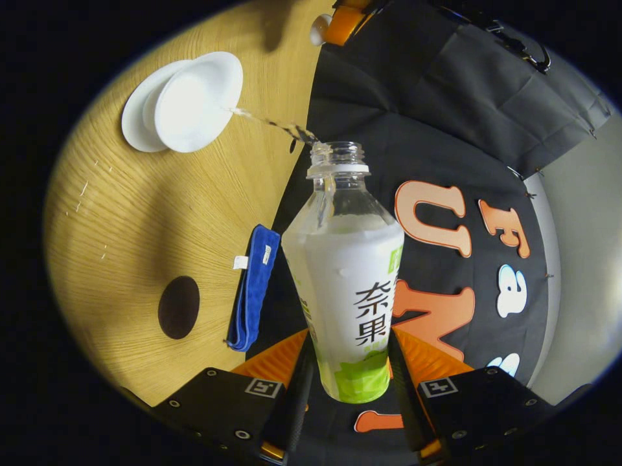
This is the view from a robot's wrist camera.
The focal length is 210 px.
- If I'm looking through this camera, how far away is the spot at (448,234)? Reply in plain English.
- Along the camera's viewing axis, the spot at (448,234) is 56.8 centimetres out.
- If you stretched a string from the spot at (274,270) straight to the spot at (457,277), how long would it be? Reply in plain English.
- Measured in 3D, the distance from the spot at (274,270) to the spot at (457,277) is 55.0 centimetres.
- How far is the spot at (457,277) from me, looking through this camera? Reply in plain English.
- Measured from the camera, the spot at (457,277) is 50.7 centimetres away.
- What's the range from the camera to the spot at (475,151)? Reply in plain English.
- The spot at (475,151) is at a depth of 70.4 centimetres.
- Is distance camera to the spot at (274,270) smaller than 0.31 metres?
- no
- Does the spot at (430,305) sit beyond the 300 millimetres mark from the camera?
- yes
